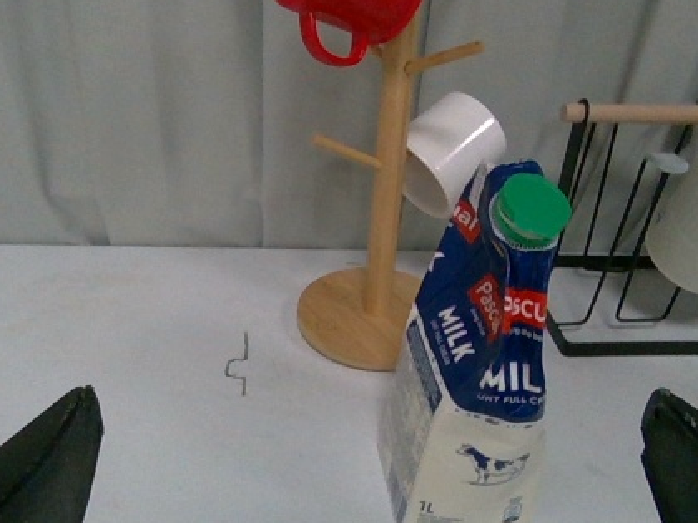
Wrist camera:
Q: What's the depth to the surface at (597, 293)?
A: 56.9 centimetres
Q: What distance is the surface at (223, 156) from the camera at?
A: 56.0 centimetres
Q: Can you tell how far the surface at (261, 387) is from the camera?
A: 47.5 centimetres
Q: What's the z-distance of the surface at (391, 113) from the camera?
A: 44.2 centimetres
Q: What distance separates the surface at (235, 316) from the camera?
A: 54.4 centimetres
